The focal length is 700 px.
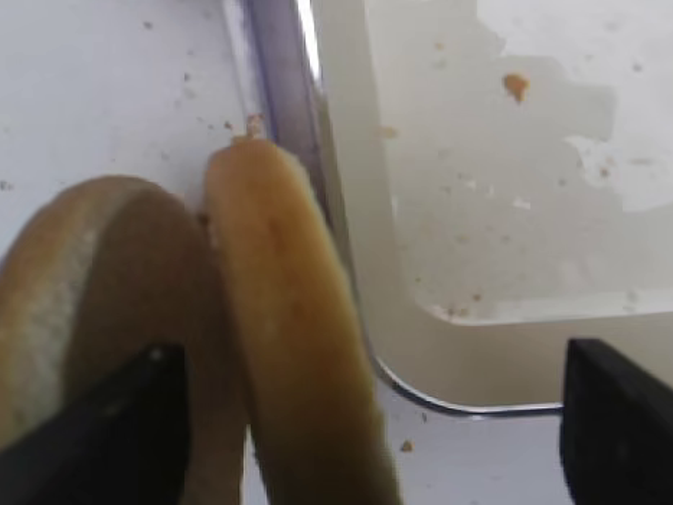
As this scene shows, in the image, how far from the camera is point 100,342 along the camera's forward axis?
0.109 metres

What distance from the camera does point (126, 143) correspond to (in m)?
0.175

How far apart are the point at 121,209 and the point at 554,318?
4.41 inches

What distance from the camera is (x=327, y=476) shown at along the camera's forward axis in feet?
0.298

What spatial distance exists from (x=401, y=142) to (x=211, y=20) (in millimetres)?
51

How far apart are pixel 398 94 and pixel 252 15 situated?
0.037 metres

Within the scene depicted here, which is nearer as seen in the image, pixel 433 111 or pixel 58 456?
pixel 58 456

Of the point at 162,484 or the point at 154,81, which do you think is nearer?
the point at 162,484

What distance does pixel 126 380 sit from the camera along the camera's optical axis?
0.104 m

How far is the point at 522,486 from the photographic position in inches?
8.16

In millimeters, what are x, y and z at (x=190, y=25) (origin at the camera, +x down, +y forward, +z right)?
(-52, 162, -33)

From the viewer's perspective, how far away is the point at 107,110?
173mm

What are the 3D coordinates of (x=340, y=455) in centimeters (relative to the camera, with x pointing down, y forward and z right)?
(2.6, 9.1, 0.1)

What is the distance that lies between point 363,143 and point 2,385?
0.308 feet

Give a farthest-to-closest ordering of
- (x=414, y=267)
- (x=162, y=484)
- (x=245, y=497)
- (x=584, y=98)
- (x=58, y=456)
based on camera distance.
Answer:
(x=245, y=497) → (x=414, y=267) → (x=584, y=98) → (x=162, y=484) → (x=58, y=456)

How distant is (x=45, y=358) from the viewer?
0.103 metres

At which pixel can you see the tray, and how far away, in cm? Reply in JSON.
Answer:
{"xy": [385, 277], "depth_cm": 17.7}

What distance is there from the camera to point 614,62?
0.153 meters
